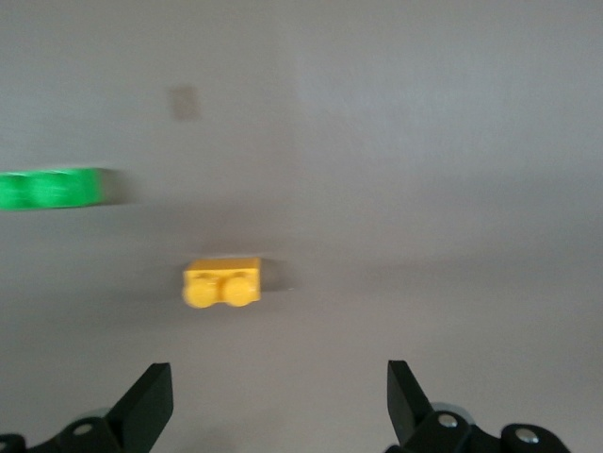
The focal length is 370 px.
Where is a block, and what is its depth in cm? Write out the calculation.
Pixel: (63, 188)
Edge pixels: (49, 170), (51, 208)
Span in pixels = √((51 − 49)² + (208 − 170)²) = 38 px
Physical span ≈ 2.9 cm
Distance = focal length × physical span ÷ span in pixels = 370 × 2.9 ÷ 38 = 28.2 cm
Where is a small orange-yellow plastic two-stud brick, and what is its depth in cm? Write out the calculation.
Pixel: (229, 280)
Edge pixels: (184, 283), (259, 281)
Span in pixels = √((259 − 184)² + (283 − 281)²) = 75 px
Physical span ≈ 6.5 cm
Distance = focal length × physical span ÷ span in pixels = 370 × 6.5 ÷ 75 = 32.1 cm
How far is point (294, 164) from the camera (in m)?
0.35
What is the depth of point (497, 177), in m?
0.37
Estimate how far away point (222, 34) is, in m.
0.32
